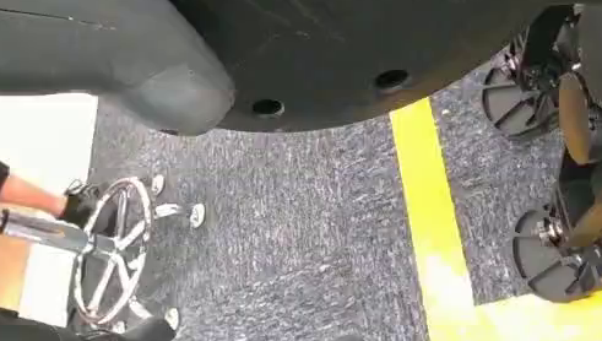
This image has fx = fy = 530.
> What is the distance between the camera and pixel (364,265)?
Approx. 12.4 in.
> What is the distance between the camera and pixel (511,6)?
Approx. 3.8 in.
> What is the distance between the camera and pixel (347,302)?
Approx. 12.4 in.
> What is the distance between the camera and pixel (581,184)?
Approx. 9.2 in.
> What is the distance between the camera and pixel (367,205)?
Approx. 12.7 in.
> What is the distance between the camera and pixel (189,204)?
Approx. 15.6 in.
